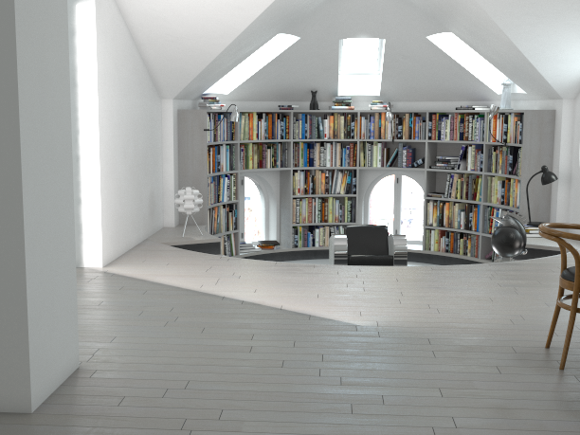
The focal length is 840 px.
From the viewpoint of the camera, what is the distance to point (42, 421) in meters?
3.59

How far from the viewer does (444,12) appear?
29.2 feet

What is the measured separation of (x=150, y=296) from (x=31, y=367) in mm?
2414

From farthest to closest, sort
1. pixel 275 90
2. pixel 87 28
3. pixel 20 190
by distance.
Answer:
pixel 275 90, pixel 87 28, pixel 20 190

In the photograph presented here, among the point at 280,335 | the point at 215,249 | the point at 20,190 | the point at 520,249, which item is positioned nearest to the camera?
the point at 20,190

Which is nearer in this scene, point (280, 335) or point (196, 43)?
point (280, 335)

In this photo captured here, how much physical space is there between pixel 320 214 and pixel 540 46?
4.26m

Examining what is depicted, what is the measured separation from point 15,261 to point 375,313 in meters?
2.72

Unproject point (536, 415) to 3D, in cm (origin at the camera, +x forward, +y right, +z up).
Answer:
(374, 109, -88)

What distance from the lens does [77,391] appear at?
13.0 feet

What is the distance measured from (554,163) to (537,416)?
6.39 meters

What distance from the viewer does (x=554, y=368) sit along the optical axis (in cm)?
445

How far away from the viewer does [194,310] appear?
5.66 m

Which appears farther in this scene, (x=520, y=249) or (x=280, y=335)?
(x=520, y=249)

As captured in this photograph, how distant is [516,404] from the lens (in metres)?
3.89

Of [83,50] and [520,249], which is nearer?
[83,50]

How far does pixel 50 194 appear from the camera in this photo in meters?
3.92

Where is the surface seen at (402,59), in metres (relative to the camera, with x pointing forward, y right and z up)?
(10.82, 1.43, 2.01)

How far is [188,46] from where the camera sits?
8.39m

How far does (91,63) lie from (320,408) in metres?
4.25

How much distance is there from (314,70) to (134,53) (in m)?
3.39

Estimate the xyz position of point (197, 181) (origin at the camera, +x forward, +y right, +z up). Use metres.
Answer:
(9.97, -1.10, 0.43)

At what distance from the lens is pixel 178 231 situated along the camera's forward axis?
9.41 metres
